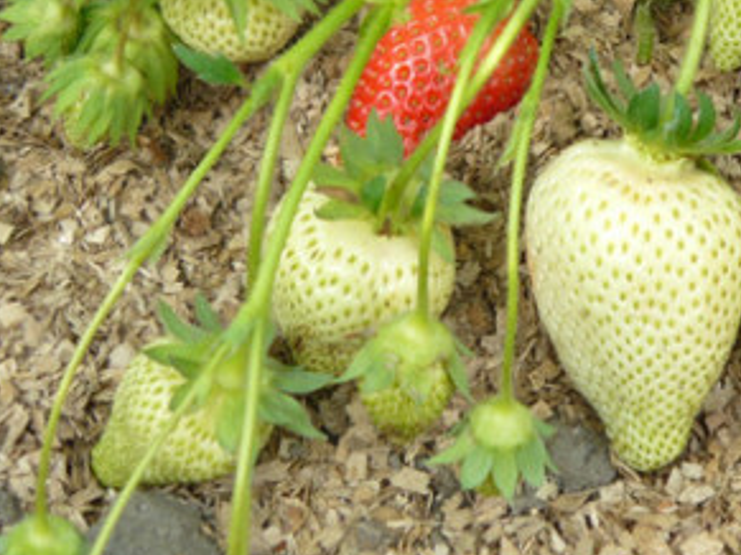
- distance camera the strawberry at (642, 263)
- 15.3 in.
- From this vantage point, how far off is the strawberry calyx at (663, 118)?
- 15.5 in.
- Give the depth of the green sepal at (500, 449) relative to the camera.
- 14.8 in.
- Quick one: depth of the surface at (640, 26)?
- 18.6 in.
